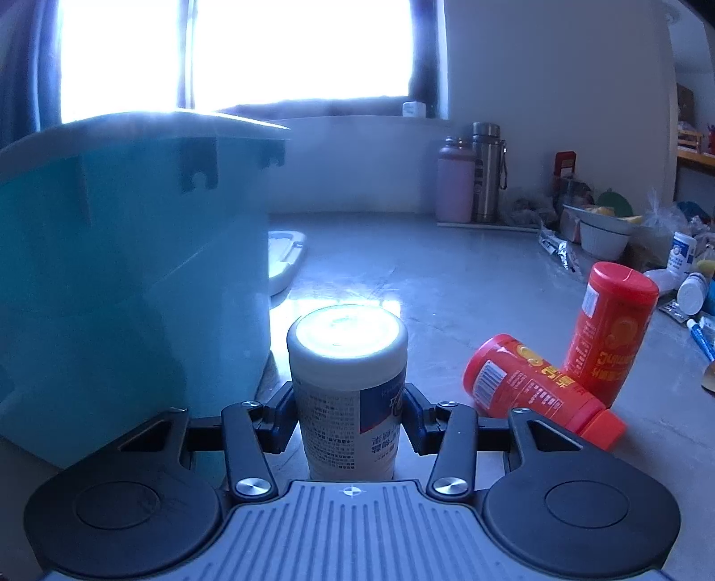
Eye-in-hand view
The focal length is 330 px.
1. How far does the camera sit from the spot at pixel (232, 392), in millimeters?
~167 mm
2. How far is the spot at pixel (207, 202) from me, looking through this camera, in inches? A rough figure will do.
~5 in
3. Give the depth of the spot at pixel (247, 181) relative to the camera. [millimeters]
~168 mm
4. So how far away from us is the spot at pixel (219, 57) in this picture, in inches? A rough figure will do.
~29 in
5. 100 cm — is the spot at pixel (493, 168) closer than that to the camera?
Yes
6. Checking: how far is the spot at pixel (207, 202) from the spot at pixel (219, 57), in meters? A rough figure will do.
~1.02 m
